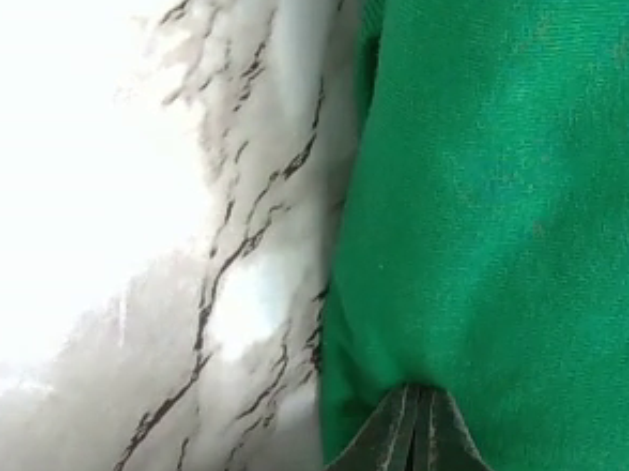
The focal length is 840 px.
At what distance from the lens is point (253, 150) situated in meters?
0.133

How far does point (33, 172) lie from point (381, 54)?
5.4 cm

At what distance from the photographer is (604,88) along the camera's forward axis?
11.9cm

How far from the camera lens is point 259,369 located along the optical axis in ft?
0.446

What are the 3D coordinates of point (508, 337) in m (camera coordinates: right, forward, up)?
(0.031, 0.130, -0.016)

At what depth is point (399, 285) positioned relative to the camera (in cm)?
13.0

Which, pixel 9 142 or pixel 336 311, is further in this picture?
pixel 336 311

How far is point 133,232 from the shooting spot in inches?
4.71

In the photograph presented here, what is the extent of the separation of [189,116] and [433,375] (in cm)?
5.4

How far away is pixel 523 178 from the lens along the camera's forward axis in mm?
123

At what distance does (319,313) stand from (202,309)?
24 mm

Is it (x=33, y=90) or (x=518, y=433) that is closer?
(x=33, y=90)

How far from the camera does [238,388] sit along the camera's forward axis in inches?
5.23

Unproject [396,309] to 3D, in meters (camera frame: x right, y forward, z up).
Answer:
(0.013, 0.131, -0.012)

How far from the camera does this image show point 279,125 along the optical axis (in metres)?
0.136

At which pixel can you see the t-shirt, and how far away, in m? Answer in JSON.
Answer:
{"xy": [597, 101], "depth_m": 0.120}

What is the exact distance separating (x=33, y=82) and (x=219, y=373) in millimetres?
49
